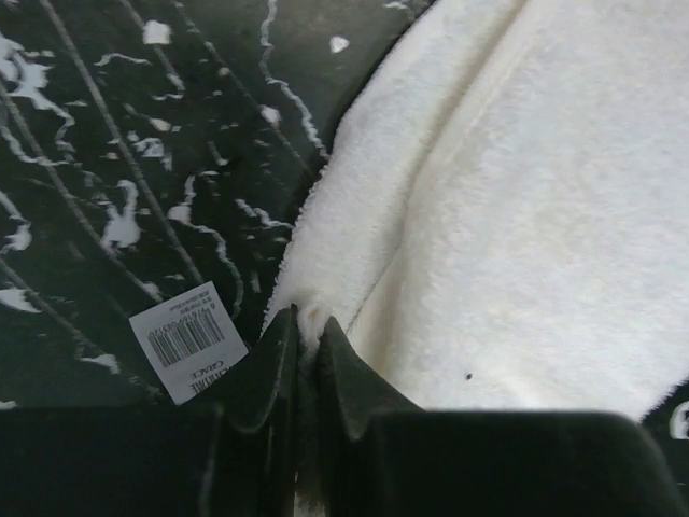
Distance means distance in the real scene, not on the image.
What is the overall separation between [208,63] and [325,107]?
1.35 inches

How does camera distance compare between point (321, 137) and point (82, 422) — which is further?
point (321, 137)

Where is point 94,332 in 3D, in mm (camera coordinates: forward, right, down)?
(145, -81, 24)

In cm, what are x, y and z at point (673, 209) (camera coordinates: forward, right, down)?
(16.1, 11.0, -1.6)

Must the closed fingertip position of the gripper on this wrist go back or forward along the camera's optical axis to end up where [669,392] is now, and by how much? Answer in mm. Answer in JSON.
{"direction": "forward", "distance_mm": 47}

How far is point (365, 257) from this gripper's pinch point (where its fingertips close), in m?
0.03

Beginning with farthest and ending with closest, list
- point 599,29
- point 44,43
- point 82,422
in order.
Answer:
point 599,29 → point 44,43 → point 82,422

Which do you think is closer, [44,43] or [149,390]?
[44,43]

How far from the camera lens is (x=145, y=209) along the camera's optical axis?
0.14 m

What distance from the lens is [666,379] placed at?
0.623ft

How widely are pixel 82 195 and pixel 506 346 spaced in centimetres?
14.7

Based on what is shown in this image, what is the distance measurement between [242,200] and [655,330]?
0.16 m

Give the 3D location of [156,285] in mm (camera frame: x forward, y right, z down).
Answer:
(144, -59, 9)

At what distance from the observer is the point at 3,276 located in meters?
0.13

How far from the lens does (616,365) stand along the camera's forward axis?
18.0 centimetres

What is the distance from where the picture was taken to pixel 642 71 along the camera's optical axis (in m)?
0.14

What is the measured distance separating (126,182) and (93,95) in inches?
0.97

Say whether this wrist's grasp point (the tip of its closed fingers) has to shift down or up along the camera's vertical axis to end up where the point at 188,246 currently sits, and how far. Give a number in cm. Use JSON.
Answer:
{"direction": "up", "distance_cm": 2.4}

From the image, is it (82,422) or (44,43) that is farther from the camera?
(44,43)

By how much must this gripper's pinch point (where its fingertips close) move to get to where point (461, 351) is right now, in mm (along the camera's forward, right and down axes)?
(15, 52, 12)

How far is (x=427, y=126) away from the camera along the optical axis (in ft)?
0.46

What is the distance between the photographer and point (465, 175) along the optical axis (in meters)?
0.14

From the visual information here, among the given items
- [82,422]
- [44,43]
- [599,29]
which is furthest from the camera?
[599,29]

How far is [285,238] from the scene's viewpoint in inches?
5.75

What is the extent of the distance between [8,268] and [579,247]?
183 mm

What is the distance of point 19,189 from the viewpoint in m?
0.13

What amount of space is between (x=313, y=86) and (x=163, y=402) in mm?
116
